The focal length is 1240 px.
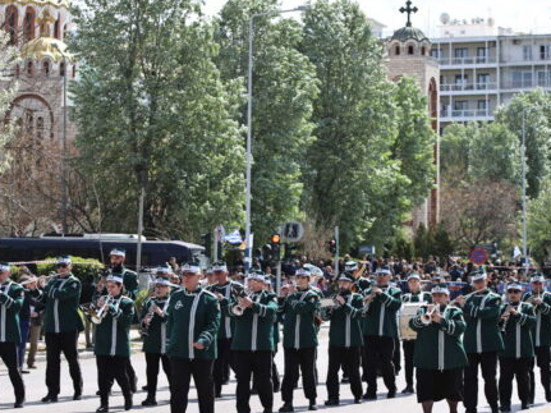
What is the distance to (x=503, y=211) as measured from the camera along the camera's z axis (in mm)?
77266

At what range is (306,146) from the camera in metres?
51.9

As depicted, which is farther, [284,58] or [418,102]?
[418,102]

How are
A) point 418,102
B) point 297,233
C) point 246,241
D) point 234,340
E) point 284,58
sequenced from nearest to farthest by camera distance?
point 234,340 < point 297,233 < point 246,241 < point 284,58 < point 418,102

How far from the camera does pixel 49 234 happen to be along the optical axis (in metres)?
46.3

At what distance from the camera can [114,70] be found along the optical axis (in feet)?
147

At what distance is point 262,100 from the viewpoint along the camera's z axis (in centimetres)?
5012

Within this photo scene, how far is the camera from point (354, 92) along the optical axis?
56.1m

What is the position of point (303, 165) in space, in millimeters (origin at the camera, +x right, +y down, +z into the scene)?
(1233, -1793, 54344)

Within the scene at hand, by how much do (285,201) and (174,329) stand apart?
36018mm

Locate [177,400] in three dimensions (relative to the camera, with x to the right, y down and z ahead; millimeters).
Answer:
(-1070, 2112, 13557)

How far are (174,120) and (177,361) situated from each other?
31.3m

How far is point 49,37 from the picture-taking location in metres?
76.8

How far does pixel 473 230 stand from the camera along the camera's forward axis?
7718 cm

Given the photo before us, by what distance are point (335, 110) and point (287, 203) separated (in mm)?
8037

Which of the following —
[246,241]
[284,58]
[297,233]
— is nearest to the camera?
[297,233]

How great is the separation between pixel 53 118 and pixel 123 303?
50.8 m

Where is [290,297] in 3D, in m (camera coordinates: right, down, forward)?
(0.21, 1.23, 16.84)

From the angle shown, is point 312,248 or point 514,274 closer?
point 514,274

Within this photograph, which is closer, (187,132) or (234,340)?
(234,340)

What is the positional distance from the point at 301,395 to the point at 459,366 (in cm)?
496

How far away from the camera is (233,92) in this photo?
1875 inches

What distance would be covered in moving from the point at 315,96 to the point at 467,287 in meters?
24.6
